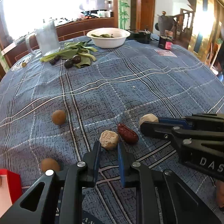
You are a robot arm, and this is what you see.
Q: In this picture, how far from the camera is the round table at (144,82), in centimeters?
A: 19.9 cm
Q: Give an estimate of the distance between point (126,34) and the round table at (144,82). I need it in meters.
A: 0.239 m
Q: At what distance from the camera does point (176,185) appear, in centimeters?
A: 5.0 cm
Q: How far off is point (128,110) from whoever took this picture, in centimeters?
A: 15.7 cm
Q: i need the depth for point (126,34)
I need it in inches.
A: 11.9 in
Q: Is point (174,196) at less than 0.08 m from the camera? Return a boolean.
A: true
